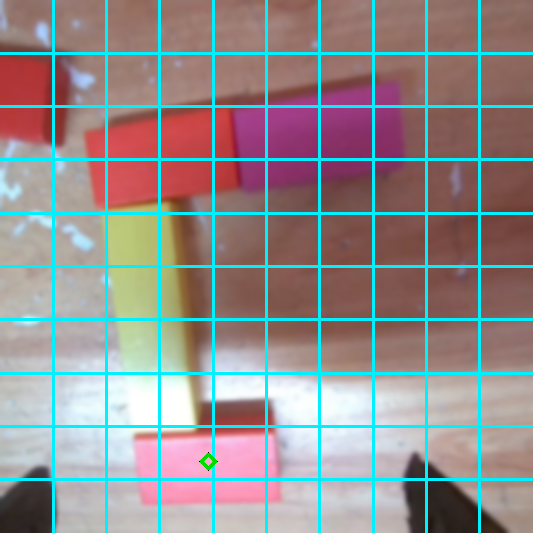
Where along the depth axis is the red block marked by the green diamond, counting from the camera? 6.0 in
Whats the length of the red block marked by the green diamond 2.3 in
